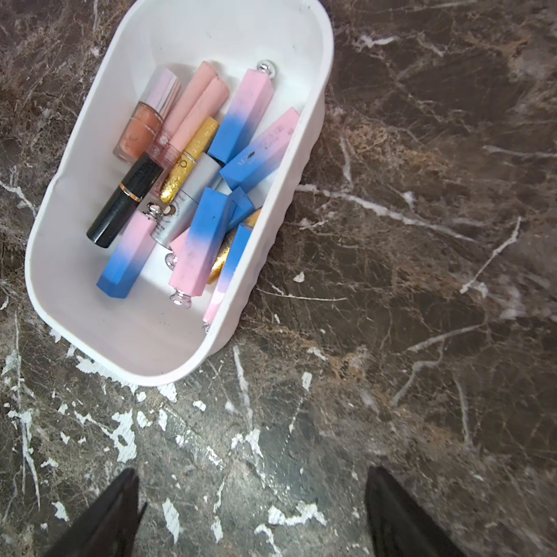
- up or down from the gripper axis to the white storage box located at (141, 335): Down
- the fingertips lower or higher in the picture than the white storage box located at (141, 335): Lower
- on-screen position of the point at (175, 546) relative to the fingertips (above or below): Below
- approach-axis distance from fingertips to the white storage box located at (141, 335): 0.138 meters
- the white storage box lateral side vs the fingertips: Left
